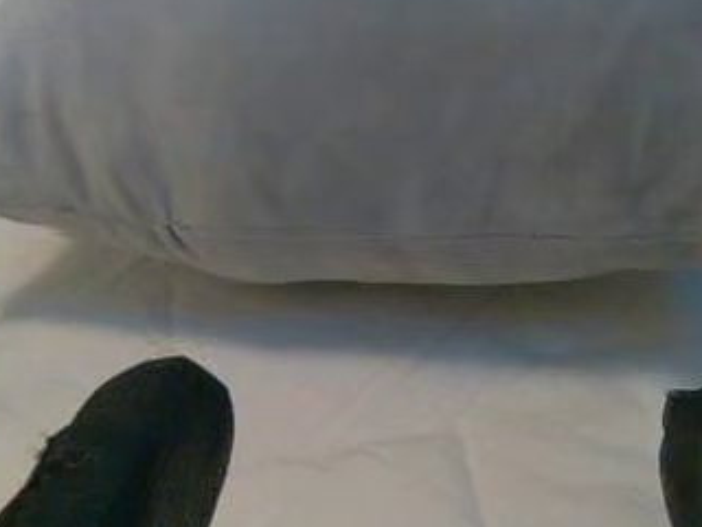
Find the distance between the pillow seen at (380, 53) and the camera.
22.6 centimetres.
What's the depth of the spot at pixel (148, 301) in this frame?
31.8 centimetres.
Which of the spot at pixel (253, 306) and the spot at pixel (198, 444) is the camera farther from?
The spot at pixel (253, 306).
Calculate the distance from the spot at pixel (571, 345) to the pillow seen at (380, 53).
10.9 centimetres.
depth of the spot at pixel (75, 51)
25.2 centimetres.
